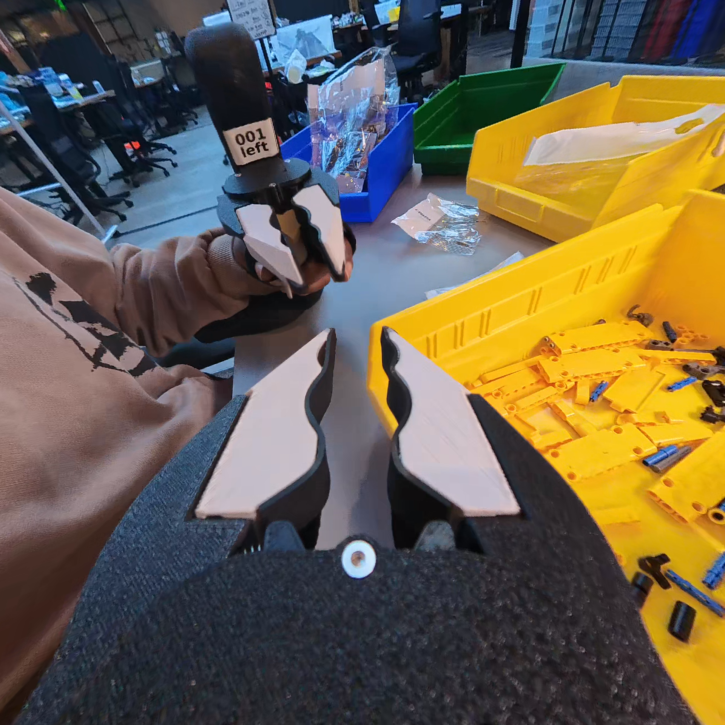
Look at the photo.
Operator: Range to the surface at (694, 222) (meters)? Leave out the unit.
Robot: 0.239
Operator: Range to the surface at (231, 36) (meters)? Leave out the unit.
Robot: 0.191
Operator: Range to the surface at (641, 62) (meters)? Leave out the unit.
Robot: 3.456
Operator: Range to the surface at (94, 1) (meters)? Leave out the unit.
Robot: 4.550
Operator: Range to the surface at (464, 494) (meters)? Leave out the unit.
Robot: 0.066
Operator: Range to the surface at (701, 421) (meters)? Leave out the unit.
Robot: 0.217
